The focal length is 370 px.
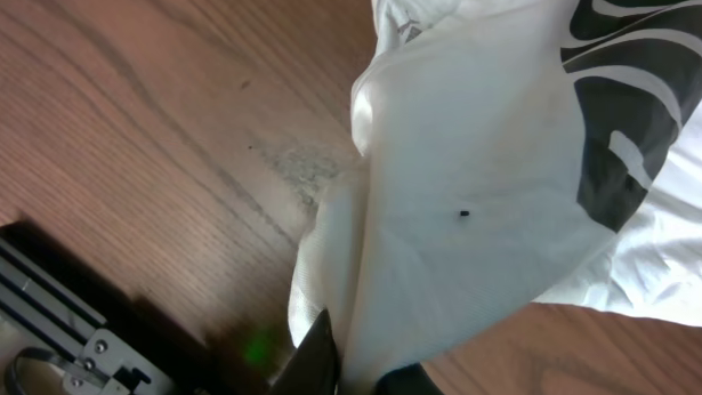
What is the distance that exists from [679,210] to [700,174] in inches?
0.87

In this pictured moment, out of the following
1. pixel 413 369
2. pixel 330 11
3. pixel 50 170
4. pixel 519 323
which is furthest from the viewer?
pixel 50 170

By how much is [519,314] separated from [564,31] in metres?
0.173

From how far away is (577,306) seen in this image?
23.3 cm

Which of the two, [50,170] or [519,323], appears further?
[50,170]

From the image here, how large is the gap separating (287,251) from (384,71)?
0.438 ft

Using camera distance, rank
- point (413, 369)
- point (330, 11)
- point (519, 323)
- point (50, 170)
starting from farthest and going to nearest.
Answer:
point (50, 170), point (519, 323), point (330, 11), point (413, 369)

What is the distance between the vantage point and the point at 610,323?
232mm

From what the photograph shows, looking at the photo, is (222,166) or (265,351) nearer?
(222,166)

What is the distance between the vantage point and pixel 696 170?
0.202m

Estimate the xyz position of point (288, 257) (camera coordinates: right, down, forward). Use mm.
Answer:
(-43, 41, 256)

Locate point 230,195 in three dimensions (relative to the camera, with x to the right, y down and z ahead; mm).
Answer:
(-82, -1, 253)

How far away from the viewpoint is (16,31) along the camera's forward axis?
24.9 centimetres

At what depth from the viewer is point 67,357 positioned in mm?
267

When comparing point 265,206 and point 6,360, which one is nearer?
point 265,206

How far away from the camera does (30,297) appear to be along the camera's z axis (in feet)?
0.888

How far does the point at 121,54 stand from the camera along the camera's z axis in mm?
242

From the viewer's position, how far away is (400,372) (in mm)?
61

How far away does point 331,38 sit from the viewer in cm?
22.1

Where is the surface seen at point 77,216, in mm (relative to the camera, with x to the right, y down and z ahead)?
(-203, 14, 274)

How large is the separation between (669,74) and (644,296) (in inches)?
4.96

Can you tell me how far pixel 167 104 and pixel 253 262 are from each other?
121 mm

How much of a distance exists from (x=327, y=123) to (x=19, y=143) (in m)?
0.227
